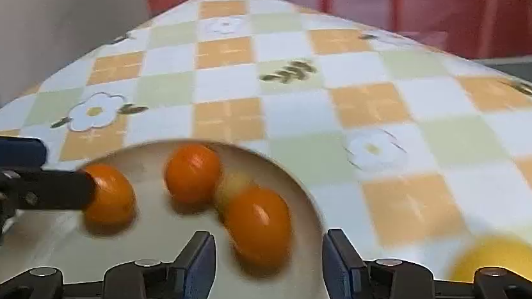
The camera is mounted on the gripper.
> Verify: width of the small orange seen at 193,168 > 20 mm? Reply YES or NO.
YES.
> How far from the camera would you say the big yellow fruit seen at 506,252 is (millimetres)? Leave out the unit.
183
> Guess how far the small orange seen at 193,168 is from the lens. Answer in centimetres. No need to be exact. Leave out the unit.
28
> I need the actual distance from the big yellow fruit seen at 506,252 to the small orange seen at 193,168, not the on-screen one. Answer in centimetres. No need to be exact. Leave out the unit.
18
